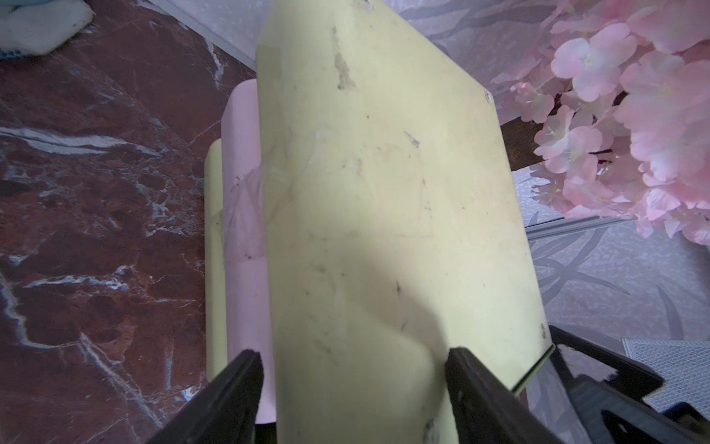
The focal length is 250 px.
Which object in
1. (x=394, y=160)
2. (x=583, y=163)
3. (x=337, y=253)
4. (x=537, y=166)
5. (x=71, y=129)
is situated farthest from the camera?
(x=537, y=166)

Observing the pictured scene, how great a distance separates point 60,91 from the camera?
0.215m

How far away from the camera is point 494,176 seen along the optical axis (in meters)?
0.175

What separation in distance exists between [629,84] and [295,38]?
205 mm

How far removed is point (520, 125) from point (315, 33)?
0.772ft

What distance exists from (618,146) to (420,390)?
22.1cm

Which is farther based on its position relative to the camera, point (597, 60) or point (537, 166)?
point (537, 166)

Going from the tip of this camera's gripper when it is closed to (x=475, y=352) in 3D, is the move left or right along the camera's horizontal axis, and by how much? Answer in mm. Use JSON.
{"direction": "right", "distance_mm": 56}

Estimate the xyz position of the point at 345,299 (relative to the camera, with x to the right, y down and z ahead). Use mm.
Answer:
(-3, 24, 82)

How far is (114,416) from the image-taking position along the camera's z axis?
18.8 cm

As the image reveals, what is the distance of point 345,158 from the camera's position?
0.305 ft

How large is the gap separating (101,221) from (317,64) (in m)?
0.237

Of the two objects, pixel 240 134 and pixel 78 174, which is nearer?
pixel 240 134

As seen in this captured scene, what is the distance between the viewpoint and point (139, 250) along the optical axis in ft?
0.729

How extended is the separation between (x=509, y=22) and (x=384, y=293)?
0.385 m

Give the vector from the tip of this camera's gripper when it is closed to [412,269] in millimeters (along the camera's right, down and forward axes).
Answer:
(23, -33, 3)

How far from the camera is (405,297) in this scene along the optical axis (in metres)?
0.092

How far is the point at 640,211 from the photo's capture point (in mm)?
184

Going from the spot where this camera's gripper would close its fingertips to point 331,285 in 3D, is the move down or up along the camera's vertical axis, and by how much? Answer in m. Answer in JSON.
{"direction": "up", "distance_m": 0.030}

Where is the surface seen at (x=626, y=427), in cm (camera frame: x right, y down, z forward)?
(14.9, 10.6, 13.5)

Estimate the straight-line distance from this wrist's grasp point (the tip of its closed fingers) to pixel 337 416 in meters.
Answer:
0.020

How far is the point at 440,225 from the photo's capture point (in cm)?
11.9

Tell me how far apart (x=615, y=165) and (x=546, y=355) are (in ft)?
0.467

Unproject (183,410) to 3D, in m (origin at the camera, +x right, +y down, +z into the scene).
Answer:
(-0.044, 0.046, 0.065)

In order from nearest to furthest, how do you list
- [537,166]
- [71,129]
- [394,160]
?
[394,160]
[71,129]
[537,166]

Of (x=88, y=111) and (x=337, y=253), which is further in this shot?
(x=88, y=111)

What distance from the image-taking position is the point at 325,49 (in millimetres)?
101
